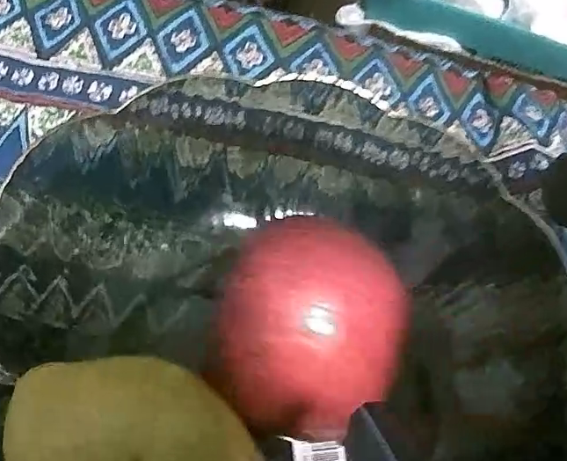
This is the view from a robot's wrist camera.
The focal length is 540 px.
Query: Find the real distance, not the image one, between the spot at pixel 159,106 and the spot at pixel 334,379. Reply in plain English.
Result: Approximately 13cm.
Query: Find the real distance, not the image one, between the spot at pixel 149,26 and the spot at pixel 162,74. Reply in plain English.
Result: Approximately 3cm.
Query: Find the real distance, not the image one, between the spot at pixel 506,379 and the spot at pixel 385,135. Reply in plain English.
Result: Approximately 13cm.
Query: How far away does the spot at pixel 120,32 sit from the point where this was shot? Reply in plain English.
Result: The depth is 27cm.
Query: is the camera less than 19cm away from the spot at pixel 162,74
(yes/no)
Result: No.
